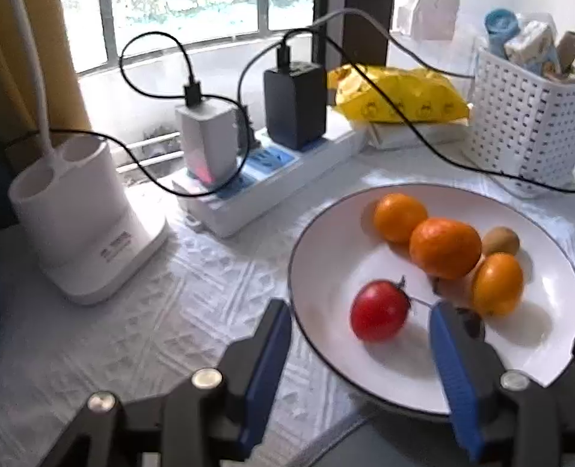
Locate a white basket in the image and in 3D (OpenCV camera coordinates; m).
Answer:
(531, 125), at (0.192, -0.087, 0.238)

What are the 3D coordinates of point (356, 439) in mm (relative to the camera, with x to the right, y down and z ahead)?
(29, 100, 156)

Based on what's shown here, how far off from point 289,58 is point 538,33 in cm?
20.4

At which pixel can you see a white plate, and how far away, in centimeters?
[336,246], 23.6 centimeters

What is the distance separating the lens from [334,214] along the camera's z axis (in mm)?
242

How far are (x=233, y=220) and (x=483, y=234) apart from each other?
180 millimetres

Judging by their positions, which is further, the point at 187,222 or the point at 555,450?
the point at 187,222

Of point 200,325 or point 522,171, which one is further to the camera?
point 522,171

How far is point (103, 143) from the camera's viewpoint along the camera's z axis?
248mm

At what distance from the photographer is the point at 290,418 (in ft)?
0.556

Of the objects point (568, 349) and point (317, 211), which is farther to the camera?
point (317, 211)

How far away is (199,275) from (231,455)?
0.180 meters

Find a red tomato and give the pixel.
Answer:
(379, 310)

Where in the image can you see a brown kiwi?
(500,241)

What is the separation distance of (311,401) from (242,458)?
0.370 feet

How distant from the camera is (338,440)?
6.14 inches

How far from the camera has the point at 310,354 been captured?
198mm

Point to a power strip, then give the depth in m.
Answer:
[264,186], 0.276 m

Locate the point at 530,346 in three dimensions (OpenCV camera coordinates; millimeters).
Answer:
(134, 67, 169)

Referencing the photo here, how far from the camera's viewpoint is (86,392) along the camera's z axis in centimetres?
17.8

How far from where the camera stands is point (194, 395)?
7.8 cm

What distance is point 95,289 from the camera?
22.2 centimetres
